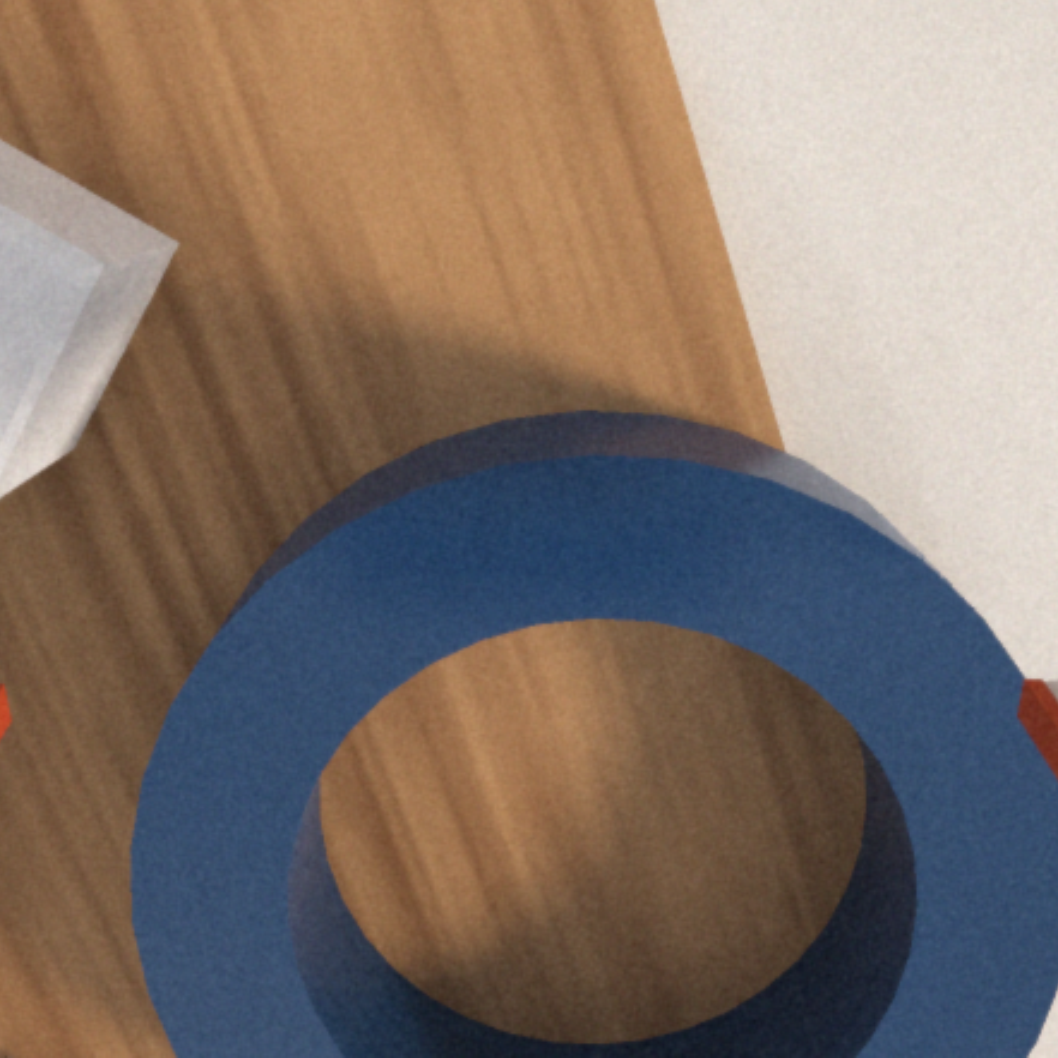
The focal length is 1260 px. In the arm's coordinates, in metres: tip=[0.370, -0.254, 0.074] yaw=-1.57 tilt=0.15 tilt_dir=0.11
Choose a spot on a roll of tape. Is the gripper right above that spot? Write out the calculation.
Roll of tape: at (629, 545)
Going straight down, the gripper lands at: (517, 601)
Error right in the image ≈ 0.012 m
Error up in the image ≈ 0.006 m
Image right, in the arm's axes = (cos(yaw), sin(yaw)) = (cos(-1.57), sin(-1.57)) = (0.001, -1.000)
Image up, in the arm's axes = (-sin(yaw), cos(yaw)) = (1.000, 0.001)
Move = error right × image right + error up × image up = 0.012 × (0.001, -1.000) + 0.006 × (1.000, 0.001) = (0.006, -0.012) m
New position = tip + move = (0.370, -0.254) + (0.006, -0.012) = (0.376, -0.266) m
Distance to move = √(0.006² + (-0.012)²) = 0.013 m
Lined up (within 0.02 m)? 0.013 < 0.02, so yes
